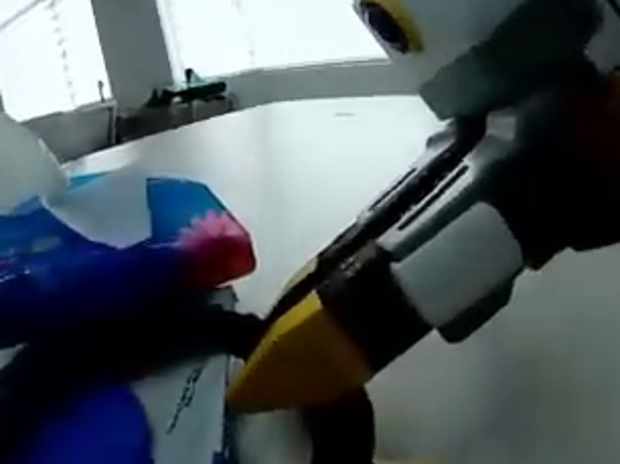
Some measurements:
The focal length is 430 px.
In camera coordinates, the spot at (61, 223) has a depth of 0.16 metres.
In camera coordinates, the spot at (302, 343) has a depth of 0.10 metres.
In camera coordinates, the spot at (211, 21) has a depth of 2.45 metres.
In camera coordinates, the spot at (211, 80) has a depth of 2.42 metres.
